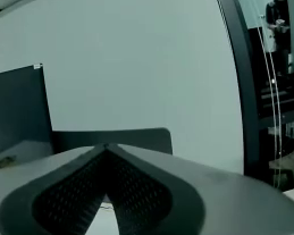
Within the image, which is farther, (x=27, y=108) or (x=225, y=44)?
(x=225, y=44)

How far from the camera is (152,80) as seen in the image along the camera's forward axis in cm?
66.8

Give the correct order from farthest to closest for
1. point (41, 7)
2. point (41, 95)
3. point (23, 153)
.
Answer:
1. point (41, 7)
2. point (23, 153)
3. point (41, 95)

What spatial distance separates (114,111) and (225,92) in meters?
0.439

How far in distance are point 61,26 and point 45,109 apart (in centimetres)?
53.5

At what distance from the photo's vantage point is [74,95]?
73.3 cm

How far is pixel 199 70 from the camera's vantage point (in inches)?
25.06

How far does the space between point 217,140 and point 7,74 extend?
2.457ft

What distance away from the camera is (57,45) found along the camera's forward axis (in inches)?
27.59

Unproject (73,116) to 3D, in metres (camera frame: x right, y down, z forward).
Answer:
(-0.332, 0.007, 0.752)

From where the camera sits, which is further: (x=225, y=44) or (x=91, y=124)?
(x=91, y=124)

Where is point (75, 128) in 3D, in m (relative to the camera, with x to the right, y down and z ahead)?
(-0.321, 0.064, 0.763)

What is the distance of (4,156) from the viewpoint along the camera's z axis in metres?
0.473

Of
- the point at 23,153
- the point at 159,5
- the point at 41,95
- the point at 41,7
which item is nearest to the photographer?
the point at 41,95

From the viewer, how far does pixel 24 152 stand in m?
0.439

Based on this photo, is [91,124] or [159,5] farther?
[91,124]

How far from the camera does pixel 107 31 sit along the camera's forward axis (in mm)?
653

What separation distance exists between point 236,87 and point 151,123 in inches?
13.66

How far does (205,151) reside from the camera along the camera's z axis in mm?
692

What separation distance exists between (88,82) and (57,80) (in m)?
0.177

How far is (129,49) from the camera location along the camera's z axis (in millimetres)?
657

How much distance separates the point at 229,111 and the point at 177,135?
8.39 inches

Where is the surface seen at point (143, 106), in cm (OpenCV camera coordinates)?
(-1.2, -4.4, 69.3)
